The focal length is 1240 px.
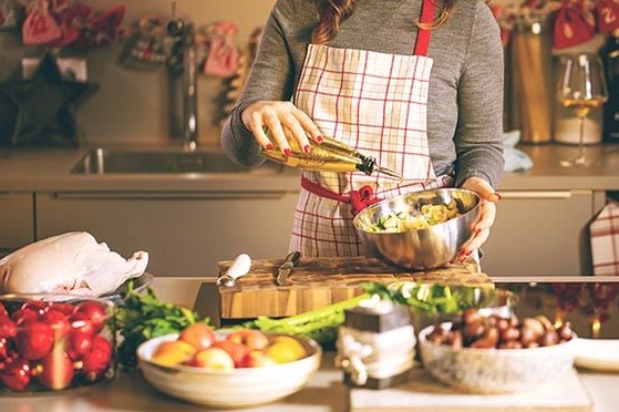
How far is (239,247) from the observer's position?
3320mm

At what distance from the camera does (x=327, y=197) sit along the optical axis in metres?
2.41

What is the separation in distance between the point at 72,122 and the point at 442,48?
177cm

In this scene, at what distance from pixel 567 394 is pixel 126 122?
2.55 metres

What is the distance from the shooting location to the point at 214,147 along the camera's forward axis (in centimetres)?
381

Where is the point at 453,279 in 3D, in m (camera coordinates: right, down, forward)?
(0.23, 0.12, 1.95)

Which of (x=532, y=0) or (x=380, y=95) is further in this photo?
(x=532, y=0)

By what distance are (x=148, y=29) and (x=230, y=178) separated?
79cm

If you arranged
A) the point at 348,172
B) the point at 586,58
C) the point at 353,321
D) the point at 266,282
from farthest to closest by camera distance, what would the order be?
the point at 586,58 > the point at 348,172 > the point at 266,282 > the point at 353,321

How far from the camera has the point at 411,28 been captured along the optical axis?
2.38 meters

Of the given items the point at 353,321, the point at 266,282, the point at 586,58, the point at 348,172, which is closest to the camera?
the point at 353,321

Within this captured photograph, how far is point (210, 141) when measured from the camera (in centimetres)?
389

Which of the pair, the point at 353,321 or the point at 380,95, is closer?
the point at 353,321

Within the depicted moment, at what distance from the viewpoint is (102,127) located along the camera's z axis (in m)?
3.88

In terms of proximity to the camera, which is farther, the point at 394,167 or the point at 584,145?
the point at 584,145

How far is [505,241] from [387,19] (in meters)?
1.12

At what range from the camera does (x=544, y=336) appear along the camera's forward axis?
157cm

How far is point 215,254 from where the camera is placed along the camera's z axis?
10.9 ft

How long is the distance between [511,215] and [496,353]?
1.82 metres

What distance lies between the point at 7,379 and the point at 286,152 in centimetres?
62

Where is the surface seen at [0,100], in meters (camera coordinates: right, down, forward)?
(-0.96, -0.33, 3.85)

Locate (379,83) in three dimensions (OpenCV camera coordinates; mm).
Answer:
(135, -236, 2389)

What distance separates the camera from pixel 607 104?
3.83m
